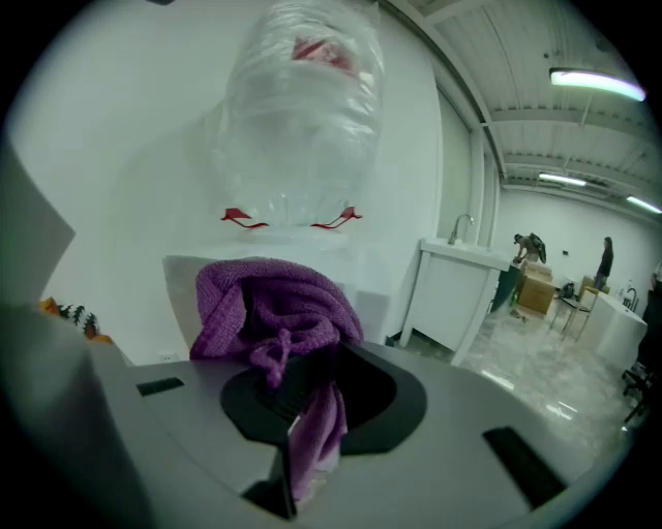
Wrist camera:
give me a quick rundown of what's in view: A purple cloth sits at the gripper in the foreground, with a big clear plastic bundle with red ties against the white wall behind it. On the right there's a white cabinet with a tap and a shiny floor leading back to people, cardboard boxes and a chair. Strip lights hang from the ceiling.
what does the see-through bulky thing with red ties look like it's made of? It looks like thin clear plastic.
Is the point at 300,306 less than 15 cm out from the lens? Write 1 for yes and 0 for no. 1
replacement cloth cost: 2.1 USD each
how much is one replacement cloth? One replacement cloth costs 2.1 USD.
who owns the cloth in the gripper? can't tell from a photo
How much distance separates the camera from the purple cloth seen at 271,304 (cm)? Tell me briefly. Close to 9 cm.
